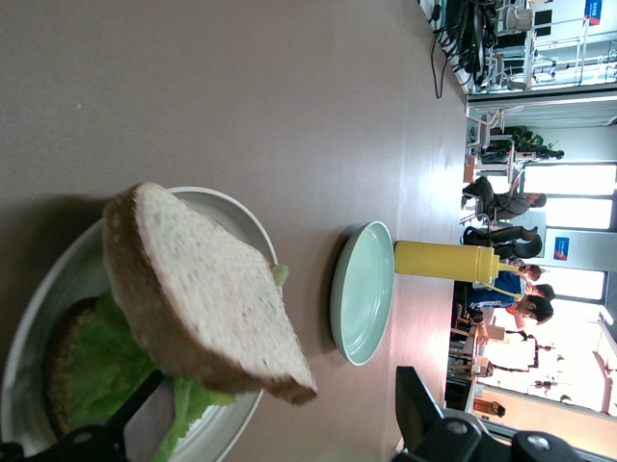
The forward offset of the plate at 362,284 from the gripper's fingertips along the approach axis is 38.6 cm.
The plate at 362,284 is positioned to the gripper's right.
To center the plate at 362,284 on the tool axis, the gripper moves 8.6 cm to the right and 4.5 cm down.
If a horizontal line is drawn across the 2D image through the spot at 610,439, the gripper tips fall above it.
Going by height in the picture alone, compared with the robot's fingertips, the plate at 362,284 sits higher.
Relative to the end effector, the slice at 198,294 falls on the left.
